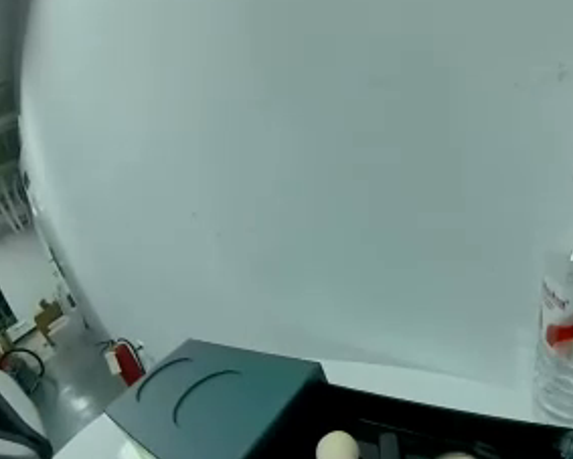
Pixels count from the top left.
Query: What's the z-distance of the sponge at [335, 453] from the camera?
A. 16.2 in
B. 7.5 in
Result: B
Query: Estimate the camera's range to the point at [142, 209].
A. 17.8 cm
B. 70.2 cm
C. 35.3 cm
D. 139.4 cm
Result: B
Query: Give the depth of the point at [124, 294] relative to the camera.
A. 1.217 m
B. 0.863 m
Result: A
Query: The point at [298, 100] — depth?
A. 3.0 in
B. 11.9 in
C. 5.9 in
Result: B
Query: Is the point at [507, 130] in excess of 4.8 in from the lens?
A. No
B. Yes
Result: B
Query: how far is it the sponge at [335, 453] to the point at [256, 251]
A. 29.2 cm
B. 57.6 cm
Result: A
